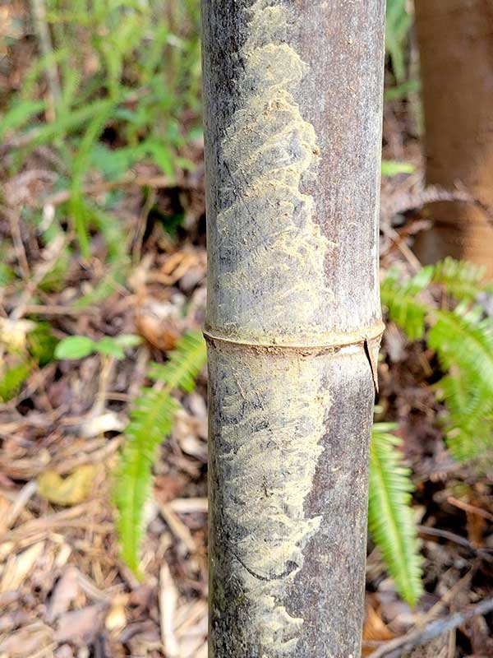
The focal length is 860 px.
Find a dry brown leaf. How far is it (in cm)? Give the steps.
Pixel: (67, 485)
Endpoints: (38, 492), (94, 479)
Size in the image = sqrt((94 - 38)^2 + (492 - 479)^2) = 57 px
Physical size: about 5.2 cm
Depth = focal length * physical size / size in the image = 860 * 5.2 / 57 = 78.5 cm
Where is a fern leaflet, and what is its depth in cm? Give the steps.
Pixel: (150, 438)
Endpoints: (124, 560), (185, 335)
Size in the image = sqrt((185 - 124)^2 + (560 - 335)^2) = 233 px
Physical size: about 19.1 cm
Depth = focal length * physical size / size in the image = 860 * 19.1 / 233 = 70.5 cm
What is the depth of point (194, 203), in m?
1.02
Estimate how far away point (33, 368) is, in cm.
89.5
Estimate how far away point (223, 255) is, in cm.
44.9
